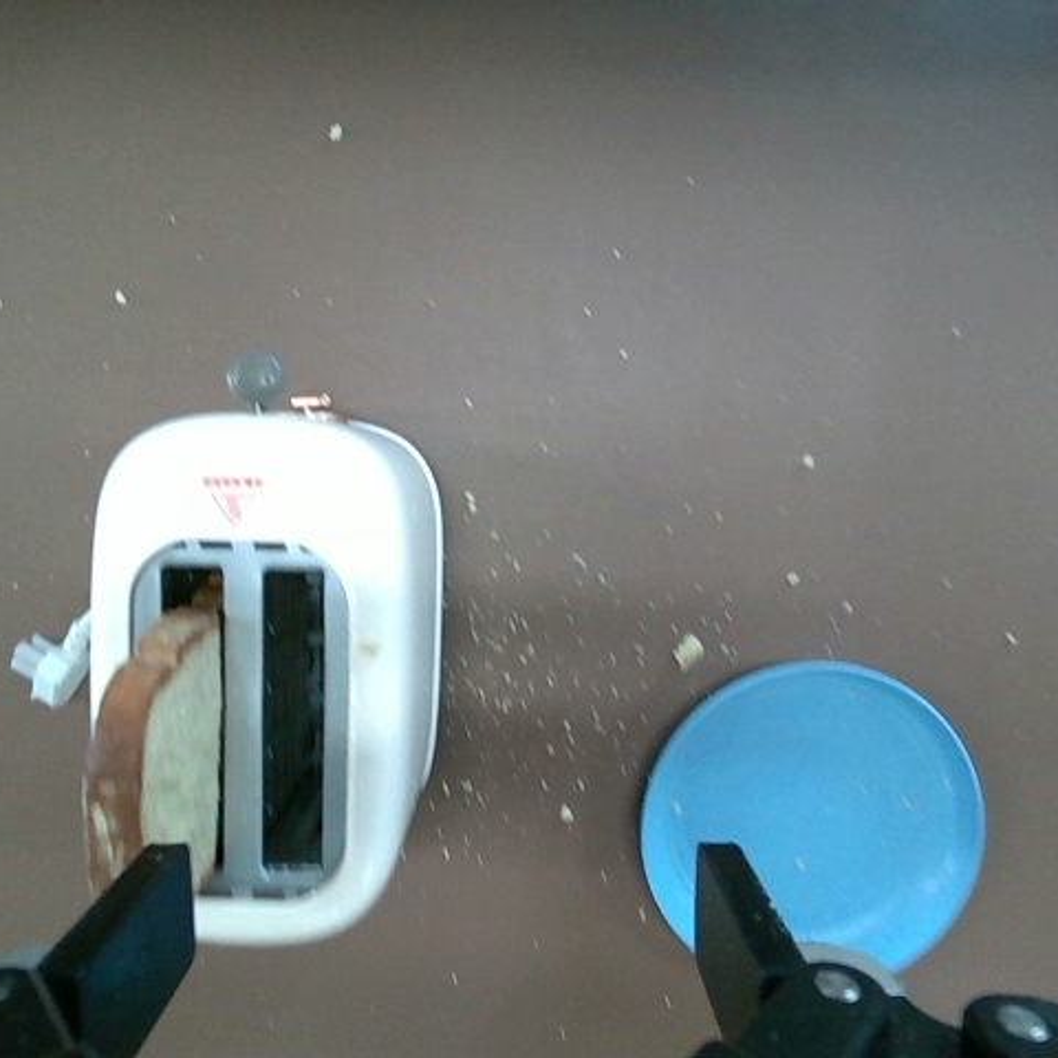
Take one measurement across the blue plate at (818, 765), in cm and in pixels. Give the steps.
Actual size ≈ 19.6 cm
Opposite edges: (647, 791), (984, 830)
Size in pixels = sqrt((984 - 647)^2 + (830 - 791)^2) = 339 px
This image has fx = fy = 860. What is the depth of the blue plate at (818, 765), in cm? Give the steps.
Distance = focal length * actual size / size in pixels = 860 * 19.6 / 339 = 49.7 cm
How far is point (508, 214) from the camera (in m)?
0.486
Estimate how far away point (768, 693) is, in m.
0.492
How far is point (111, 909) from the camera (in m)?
0.125
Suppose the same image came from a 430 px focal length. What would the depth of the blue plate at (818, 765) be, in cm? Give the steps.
Distance = focal length * actual size / size in pixels = 430 * 19.6 / 339 = 24.9 cm
